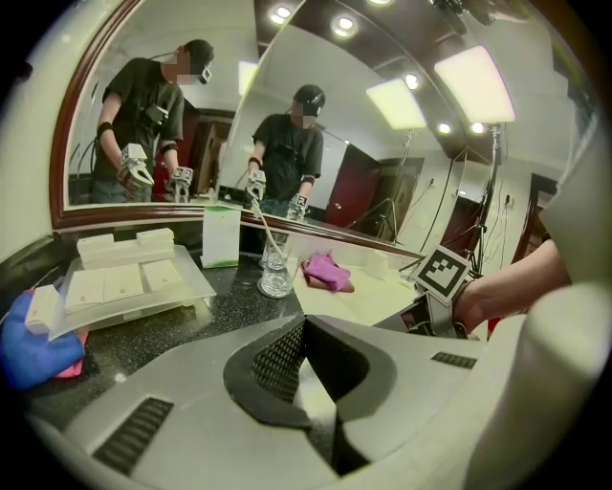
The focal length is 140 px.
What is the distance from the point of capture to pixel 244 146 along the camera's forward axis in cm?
140.9

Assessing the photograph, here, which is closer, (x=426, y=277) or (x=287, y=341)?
(x=287, y=341)

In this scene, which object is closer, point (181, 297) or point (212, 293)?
point (181, 297)

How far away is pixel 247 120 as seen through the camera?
1284 mm

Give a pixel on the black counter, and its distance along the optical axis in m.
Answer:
(229, 304), 0.245 m

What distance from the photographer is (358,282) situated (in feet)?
1.622

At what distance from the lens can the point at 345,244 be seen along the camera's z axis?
1.835 feet

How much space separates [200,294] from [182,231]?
0.208 metres

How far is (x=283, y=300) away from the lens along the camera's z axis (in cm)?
30.6

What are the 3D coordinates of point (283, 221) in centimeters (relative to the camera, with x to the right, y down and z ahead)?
(-6.2, -6.9, 44.8)

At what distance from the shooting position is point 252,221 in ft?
1.344

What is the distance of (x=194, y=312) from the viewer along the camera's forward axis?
0.197m

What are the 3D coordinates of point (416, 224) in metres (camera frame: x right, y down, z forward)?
(1.270, -0.213, 1.369)

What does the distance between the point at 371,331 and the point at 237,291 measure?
0.941 ft

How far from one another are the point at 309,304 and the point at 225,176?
1.746 m

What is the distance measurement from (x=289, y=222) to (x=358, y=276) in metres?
0.344

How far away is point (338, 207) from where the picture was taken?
197.2 centimetres

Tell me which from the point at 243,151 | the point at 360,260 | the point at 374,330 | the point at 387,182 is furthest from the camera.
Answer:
the point at 387,182
